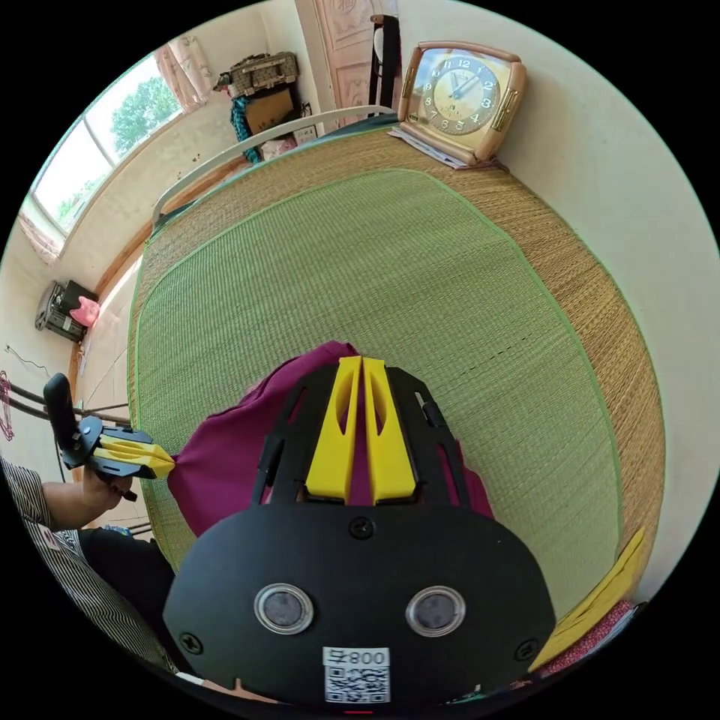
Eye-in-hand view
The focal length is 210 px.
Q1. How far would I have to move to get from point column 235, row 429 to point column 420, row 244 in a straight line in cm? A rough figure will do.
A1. 36

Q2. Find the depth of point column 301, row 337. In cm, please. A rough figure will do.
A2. 26

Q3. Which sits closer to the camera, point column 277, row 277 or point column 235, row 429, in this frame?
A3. point column 235, row 429

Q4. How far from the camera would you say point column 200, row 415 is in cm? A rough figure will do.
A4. 24

